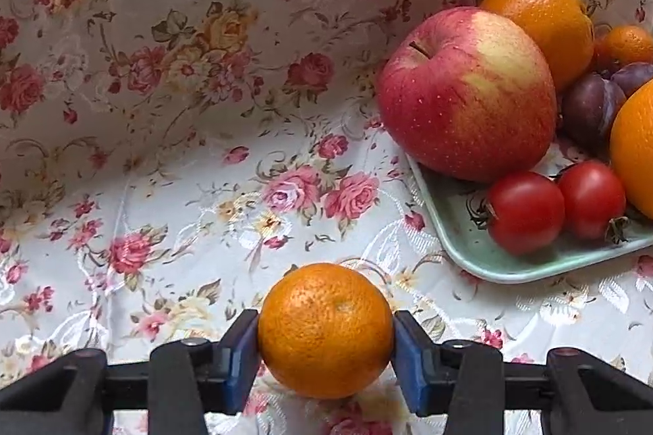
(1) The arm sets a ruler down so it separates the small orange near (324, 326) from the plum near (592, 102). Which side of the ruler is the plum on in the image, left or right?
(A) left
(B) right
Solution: B
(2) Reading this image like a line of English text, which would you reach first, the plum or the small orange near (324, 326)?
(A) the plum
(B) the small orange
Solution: B
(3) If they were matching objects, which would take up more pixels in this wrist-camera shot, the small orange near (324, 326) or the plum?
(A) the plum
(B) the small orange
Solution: B
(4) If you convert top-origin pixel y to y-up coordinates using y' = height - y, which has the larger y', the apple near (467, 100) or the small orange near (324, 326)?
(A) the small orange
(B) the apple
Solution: B
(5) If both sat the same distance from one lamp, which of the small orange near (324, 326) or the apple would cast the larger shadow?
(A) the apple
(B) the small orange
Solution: A
